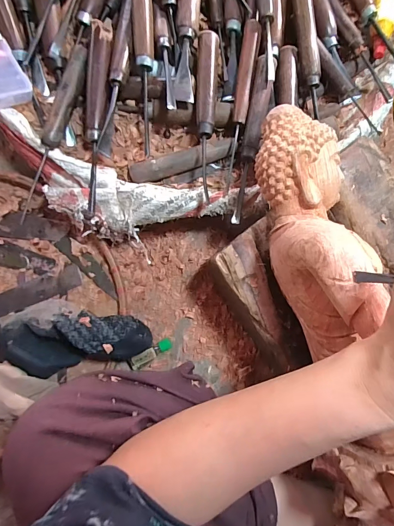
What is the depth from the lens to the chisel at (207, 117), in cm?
32.7
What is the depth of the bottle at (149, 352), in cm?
37.2
